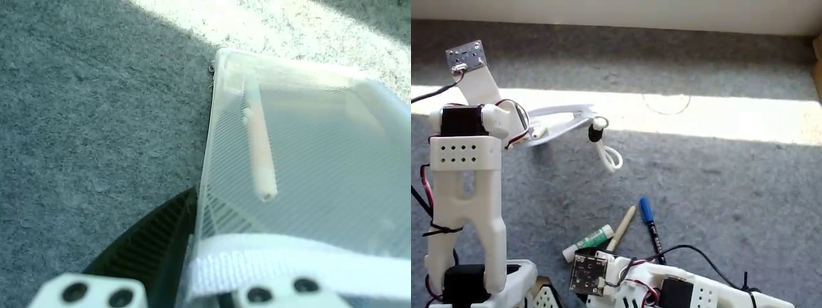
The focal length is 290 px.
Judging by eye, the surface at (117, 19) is 0.241 metres from the camera.
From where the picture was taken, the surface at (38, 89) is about 0.237 metres away.
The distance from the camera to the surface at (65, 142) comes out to 0.242 metres.
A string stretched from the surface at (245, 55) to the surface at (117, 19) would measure 0.110 metres.
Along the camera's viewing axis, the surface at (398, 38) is 0.270 metres out.
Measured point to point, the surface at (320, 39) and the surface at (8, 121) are 0.276 metres apart.
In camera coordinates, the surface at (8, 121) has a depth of 0.236 metres.
